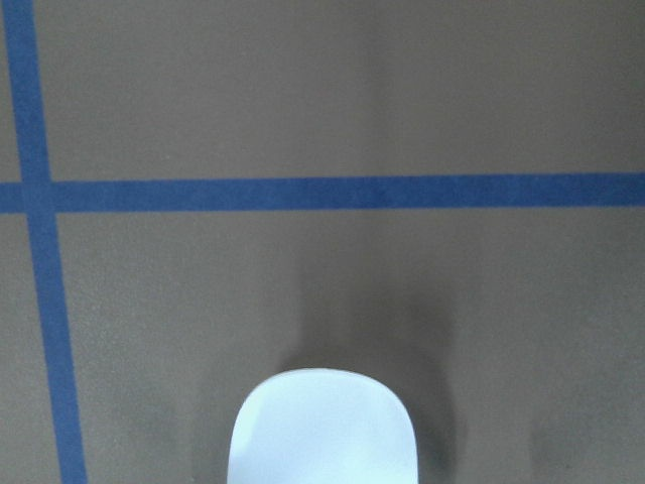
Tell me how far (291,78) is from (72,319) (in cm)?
11.4

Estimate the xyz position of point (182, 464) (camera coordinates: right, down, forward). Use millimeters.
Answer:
(-51, 81, 172)

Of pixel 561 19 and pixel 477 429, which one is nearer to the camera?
pixel 561 19

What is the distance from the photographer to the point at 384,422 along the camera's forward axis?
15.1 cm

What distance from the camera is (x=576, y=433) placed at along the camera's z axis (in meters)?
0.159

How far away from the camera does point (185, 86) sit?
0.487 feet

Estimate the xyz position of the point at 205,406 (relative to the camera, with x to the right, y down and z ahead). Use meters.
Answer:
(-0.042, 0.058, 0.167)

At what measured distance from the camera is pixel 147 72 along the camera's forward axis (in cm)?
14.9

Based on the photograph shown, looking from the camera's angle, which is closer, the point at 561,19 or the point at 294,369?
the point at 561,19

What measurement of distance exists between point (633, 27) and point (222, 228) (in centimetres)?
13.9

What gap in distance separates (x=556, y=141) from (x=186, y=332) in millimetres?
136

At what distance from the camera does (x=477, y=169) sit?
14.6 centimetres

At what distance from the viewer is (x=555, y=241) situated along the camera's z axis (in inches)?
5.84

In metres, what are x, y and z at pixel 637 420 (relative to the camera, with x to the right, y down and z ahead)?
(0.106, 0.060, 0.157)

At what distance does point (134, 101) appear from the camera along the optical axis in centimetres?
15.1

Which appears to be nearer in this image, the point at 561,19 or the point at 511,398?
the point at 561,19

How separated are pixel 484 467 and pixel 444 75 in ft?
0.437

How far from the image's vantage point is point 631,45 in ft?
0.447

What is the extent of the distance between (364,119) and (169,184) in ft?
0.220

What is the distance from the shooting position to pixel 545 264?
15.0 centimetres

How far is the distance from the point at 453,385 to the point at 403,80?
0.102 m
